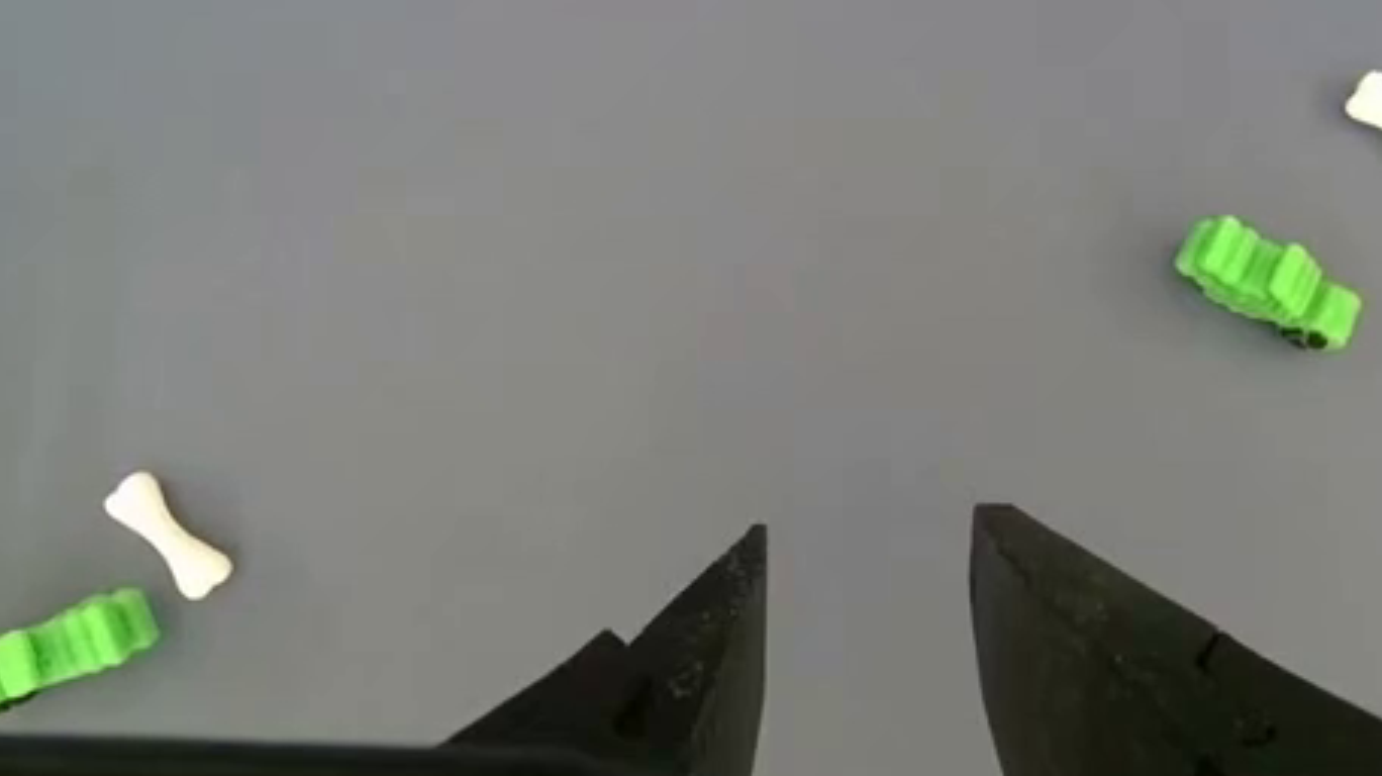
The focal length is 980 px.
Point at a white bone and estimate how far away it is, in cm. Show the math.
Location: (134, 504)
Edge pixels: (121, 485), (214, 585)
Size in the image = √((214 − 121)² + (585 − 485)²) = 137 px
Actual size ≈ 2.4 cm
Distance from the camera = focal length × actual size / size in the image = 980 × 2.4 / 137 = 17.2 cm
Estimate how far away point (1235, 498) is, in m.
0.185
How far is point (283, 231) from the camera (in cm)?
18.0
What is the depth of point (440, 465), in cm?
18.0
